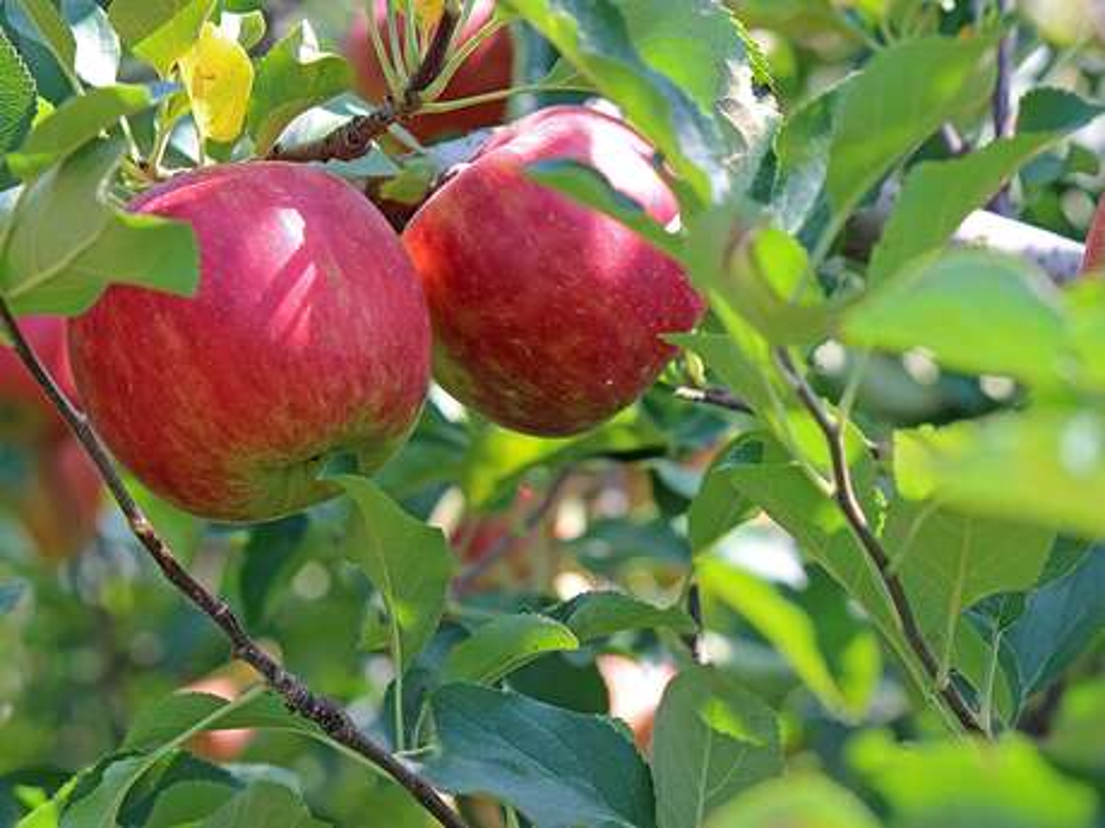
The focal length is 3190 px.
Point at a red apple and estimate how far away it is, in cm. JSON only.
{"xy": [258, 346], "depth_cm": 69.5}
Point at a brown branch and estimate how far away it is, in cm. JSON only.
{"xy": [868, 536], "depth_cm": 61.0}
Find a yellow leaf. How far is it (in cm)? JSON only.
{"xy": [217, 85], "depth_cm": 74.5}
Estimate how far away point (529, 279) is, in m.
0.749
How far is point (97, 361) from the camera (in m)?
0.717
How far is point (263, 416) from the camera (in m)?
0.704
